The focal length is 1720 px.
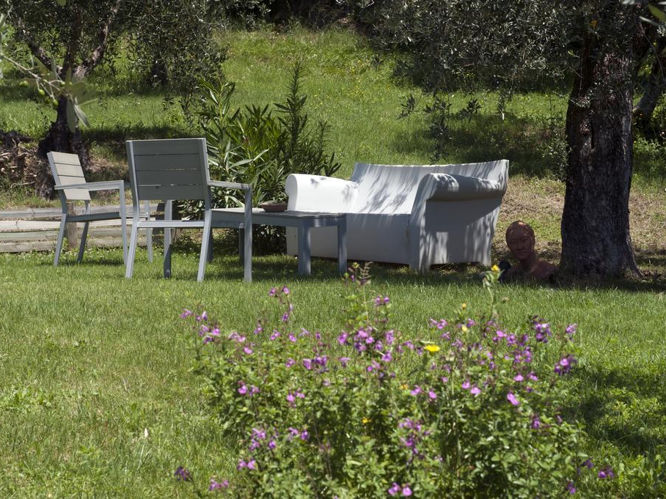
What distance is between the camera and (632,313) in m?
11.4

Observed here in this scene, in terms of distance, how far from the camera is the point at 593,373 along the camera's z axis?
27.4 ft

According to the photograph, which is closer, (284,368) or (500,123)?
(284,368)

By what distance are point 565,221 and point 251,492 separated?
39.3 ft

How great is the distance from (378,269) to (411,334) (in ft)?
27.7

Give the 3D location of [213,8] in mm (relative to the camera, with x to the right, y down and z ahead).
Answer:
(-1868, -3759, 26823)

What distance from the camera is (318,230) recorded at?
1938cm

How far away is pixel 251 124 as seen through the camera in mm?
20896

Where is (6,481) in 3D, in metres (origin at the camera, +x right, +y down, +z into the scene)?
(-1.08, 0.77, 5.70)

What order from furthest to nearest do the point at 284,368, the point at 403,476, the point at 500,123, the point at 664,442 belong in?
the point at 500,123 → the point at 664,442 → the point at 284,368 → the point at 403,476

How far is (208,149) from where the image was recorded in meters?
20.5

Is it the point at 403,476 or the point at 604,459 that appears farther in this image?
the point at 604,459

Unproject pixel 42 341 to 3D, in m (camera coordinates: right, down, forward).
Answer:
(-1.58, 0.50, 9.34)

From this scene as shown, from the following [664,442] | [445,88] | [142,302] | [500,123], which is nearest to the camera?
[664,442]

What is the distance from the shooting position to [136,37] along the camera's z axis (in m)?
26.7

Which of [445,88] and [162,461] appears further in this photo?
[445,88]

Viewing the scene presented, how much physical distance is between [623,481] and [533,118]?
98.6 ft

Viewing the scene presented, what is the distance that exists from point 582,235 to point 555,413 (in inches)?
444

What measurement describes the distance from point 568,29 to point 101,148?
20.0m

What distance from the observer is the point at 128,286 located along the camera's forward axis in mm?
13642

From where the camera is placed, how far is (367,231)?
18.3 metres

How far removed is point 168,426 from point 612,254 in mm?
10037

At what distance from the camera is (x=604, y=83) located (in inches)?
588
